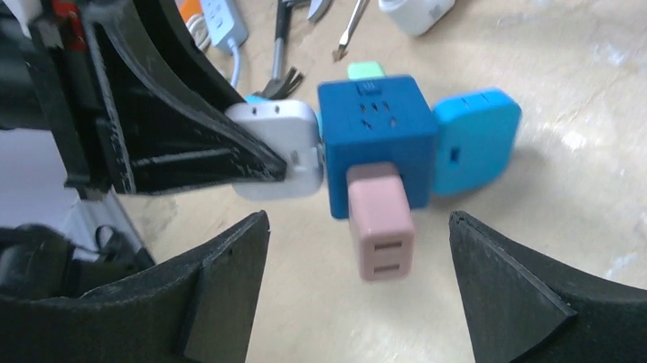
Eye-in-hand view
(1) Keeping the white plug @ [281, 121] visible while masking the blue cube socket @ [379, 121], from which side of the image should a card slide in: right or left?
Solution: Right
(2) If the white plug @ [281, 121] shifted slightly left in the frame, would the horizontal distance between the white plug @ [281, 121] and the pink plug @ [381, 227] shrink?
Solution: No
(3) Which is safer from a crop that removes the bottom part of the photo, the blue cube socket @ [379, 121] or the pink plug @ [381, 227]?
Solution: The blue cube socket
